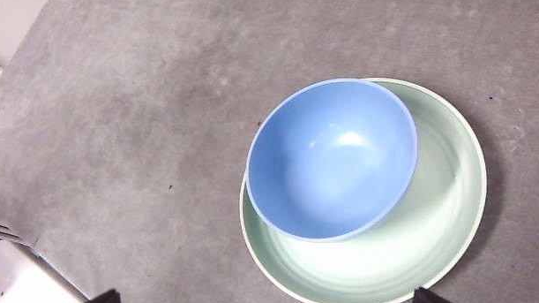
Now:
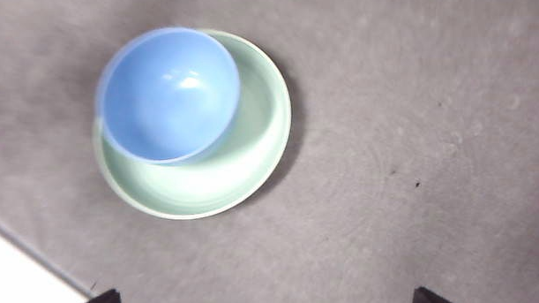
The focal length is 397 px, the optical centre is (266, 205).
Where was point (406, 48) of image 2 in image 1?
[441, 44]
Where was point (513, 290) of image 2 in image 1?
out of view
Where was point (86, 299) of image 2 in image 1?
out of view
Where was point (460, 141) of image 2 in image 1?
[522, 135]
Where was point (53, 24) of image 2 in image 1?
[111, 95]
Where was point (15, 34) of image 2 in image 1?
[82, 110]
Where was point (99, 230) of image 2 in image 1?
[146, 277]
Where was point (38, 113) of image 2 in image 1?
[99, 175]
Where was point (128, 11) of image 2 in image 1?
[169, 71]
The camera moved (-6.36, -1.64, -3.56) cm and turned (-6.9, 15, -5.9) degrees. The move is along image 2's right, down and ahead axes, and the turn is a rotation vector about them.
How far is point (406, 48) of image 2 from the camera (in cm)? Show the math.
Match in image 1: (441, 44)
Lens distortion: small
With the camera's turn undone = (441, 44) rotated by (6.9, -15, 5.9) degrees = (350, 15)
Shift in x = 350 - 406 = -56 px
Pixels from centre = 350 - 266 = 84 px
Depth = (focal length * move right - pixels from centre * move ahead) / shift = (397 * (-6.36) - 84 * (-3.56)) / (-56) = (-2524.92 - (-299.04)) / (-56) = -2225.88 / (-56) = 39.7 cm
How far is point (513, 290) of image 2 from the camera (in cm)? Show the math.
Match in image 1: out of view, so can't triangulate
Depth by eye: about 33.7 cm
